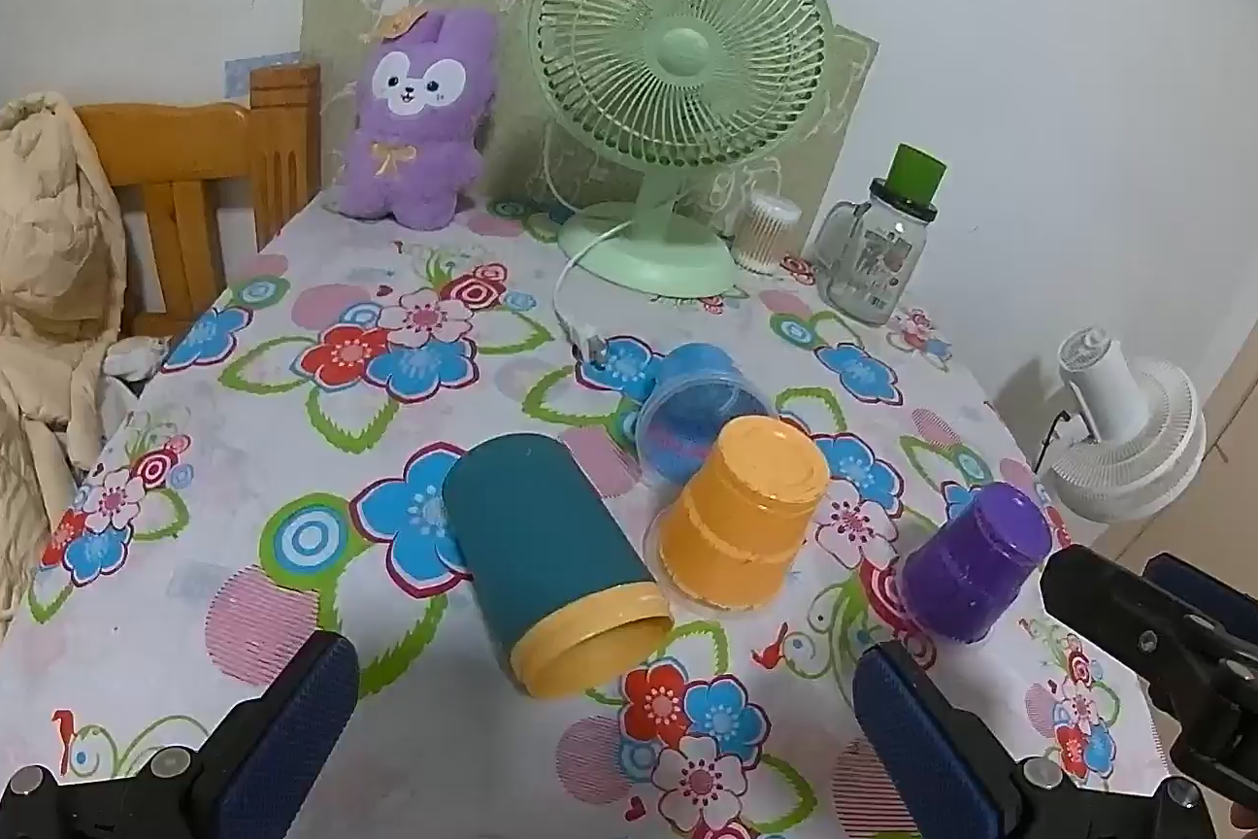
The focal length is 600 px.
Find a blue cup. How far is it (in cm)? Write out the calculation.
Location: (698, 410)
Opposite edges: (636, 451), (736, 368)
Span in pixels = √((736 − 636)² + (451 − 368)²) = 130 px
Actual span ≈ 7.2 cm
Depth = focal length × actual span ÷ span in pixels = 600 × 7.2 ÷ 130 = 33.2 cm
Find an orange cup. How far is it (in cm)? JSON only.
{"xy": [742, 512], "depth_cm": 24.3}
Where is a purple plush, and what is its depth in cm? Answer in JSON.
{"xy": [416, 118], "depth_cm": 45.1}
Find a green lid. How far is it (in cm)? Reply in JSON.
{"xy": [915, 175], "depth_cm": 46.5}
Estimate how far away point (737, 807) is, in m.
0.214
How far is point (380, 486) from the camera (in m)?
0.299
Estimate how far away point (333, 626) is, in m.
0.237
